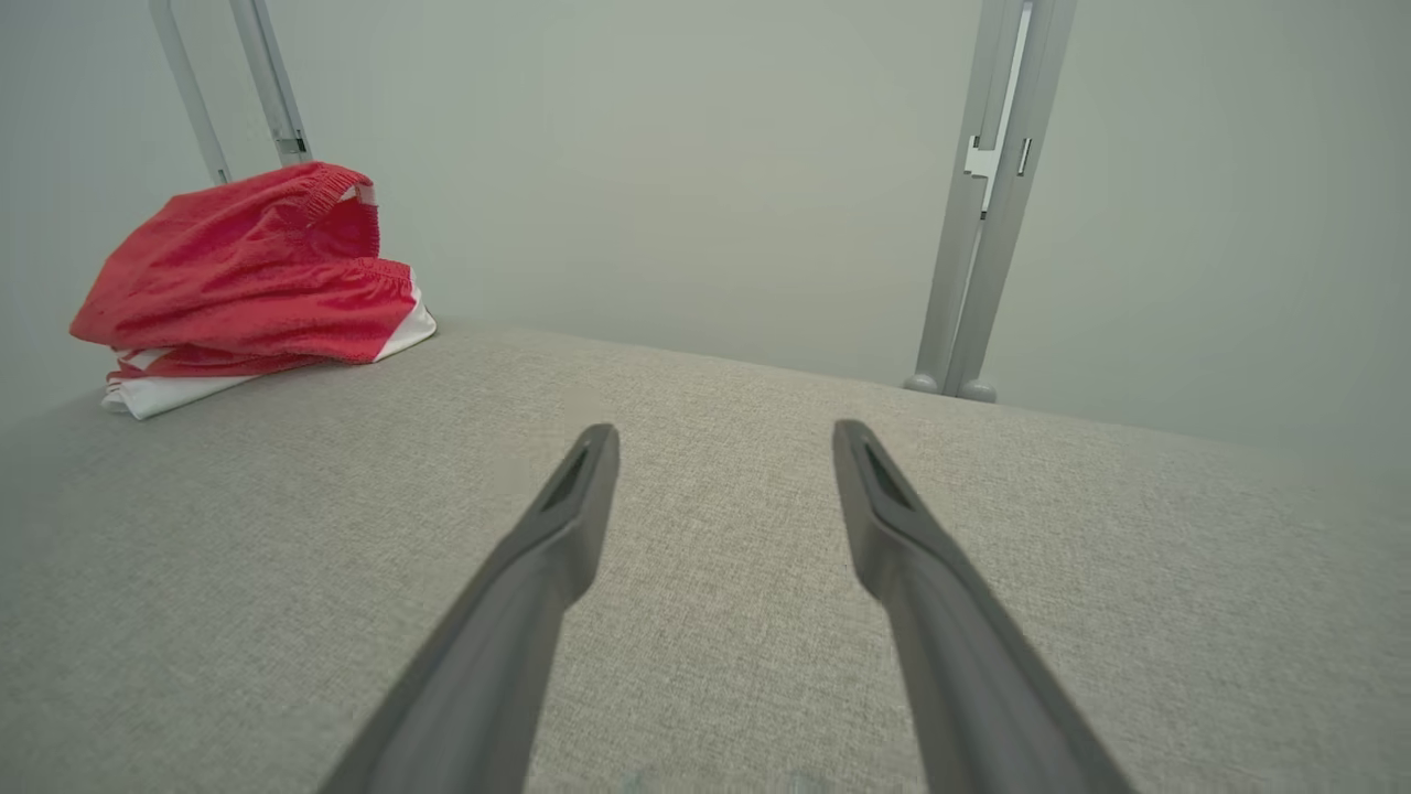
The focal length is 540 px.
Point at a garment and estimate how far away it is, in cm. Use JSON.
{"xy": [243, 275], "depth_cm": 35.6}
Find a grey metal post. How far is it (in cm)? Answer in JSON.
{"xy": [997, 220], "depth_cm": 55.5}
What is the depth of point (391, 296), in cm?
43.3
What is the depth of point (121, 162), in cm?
64.8
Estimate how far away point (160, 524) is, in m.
0.251
